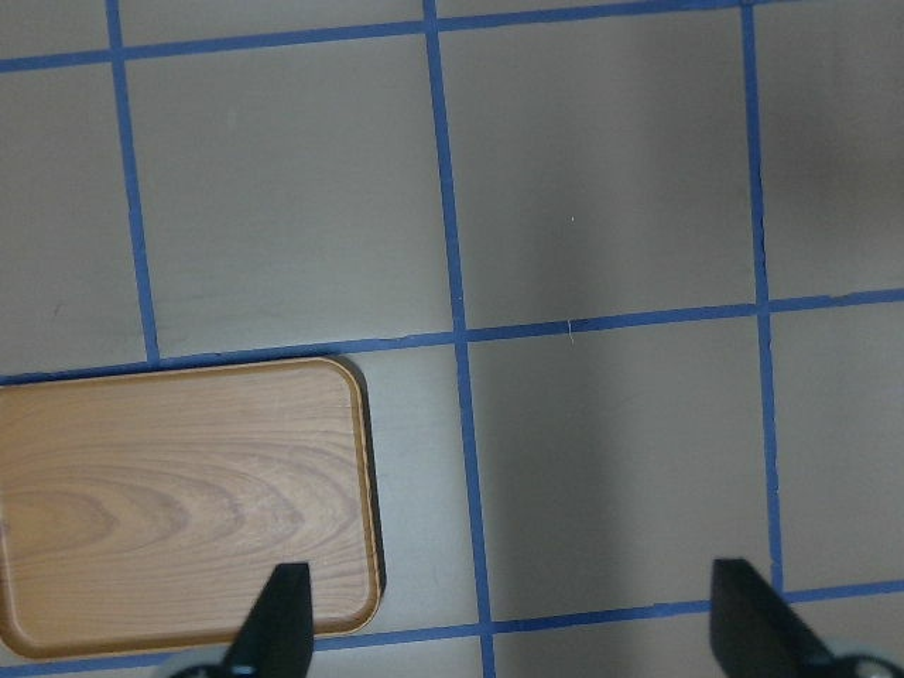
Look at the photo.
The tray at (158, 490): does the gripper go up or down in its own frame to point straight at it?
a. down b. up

a.

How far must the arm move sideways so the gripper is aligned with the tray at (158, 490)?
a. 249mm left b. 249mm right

a.

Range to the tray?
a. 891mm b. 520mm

b.

